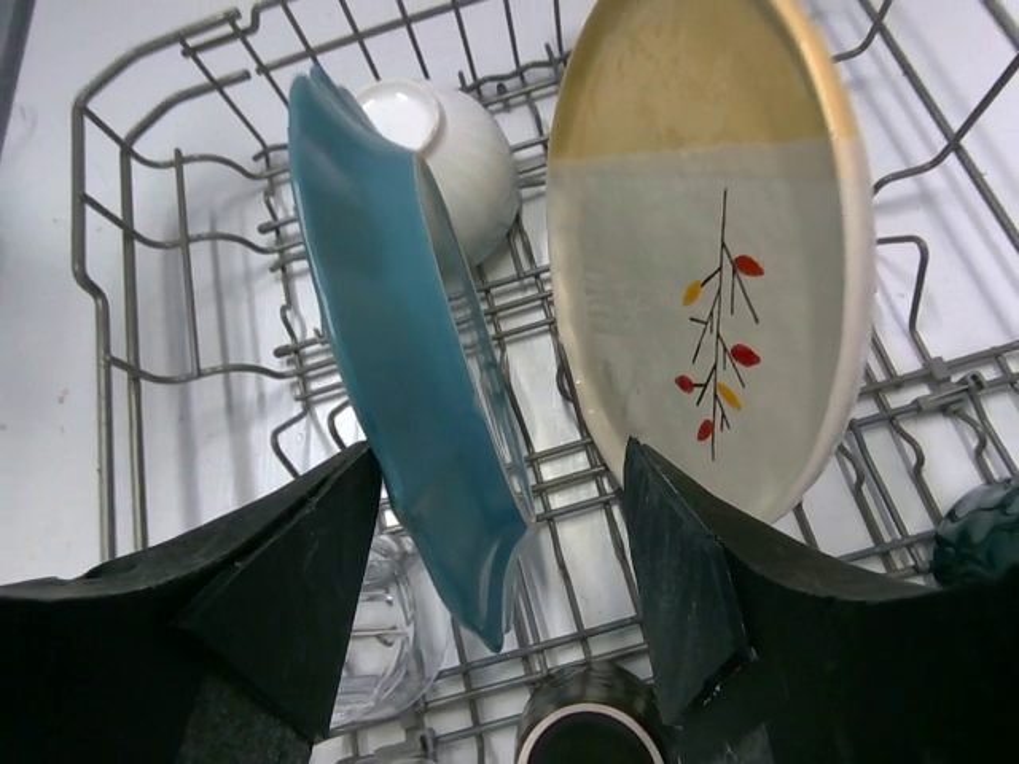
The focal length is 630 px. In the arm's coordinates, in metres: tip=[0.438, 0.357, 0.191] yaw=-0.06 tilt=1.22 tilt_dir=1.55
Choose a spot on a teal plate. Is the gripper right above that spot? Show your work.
Teal plate: at (394, 287)
Spot straight below the gripper: (554, 531)
Gap right in the image ≈ -0.028 m
Gap up in the image ≈ 0.044 m
Image right, in the arm's axes = (cos(yaw), sin(yaw)) = (cos(-0.06), sin(-0.06)) = (0.998, -0.060)
Image up, in the arm's axes = (-sin(yaw), cos(yaw)) = (0.060, 0.998)
Move = gap right * image right + gap up * image up = -0.028 * (0.998, -0.060) + 0.044 * (0.060, 0.998) = (-0.025, 0.046) m
Goal = tip + move = (0.438, 0.357) + (-0.025, 0.046) = (0.413, 0.403) m
Length of the move = sqrt((-0.025)^2 + 0.046^2) = 0.052 m
Lined up (within 0.02 m)? 0.052 >= 0.02, so no
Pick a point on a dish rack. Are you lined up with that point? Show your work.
Dish rack: at (214, 365)
Spot straight below the gripper: (554, 531)
Gap right in the image ≈ -0.203 m
Gap up in the image ≈ 0.099 m
Image right, in the arm's axes = (cos(yaw), sin(yaw)) = (cos(-0.06), sin(-0.06)) = (0.998, -0.060)
Image up, in the arm's axes = (-sin(yaw), cos(yaw)) = (0.060, 0.998)
Move = gap right * image right + gap up * image up = -0.203 * (0.998, -0.060) + 0.099 * (0.060, 0.998) = (-0.197, 0.111) m
Goal = tip + move = (0.438, 0.357) + (-0.197, 0.111) = (0.241, 0.468) m
Length of the move = sqrt((-0.197)^2 + 0.111^2) = 0.226 m
Lined up (within 0.02 m)? 0.226 >= 0.02, so no
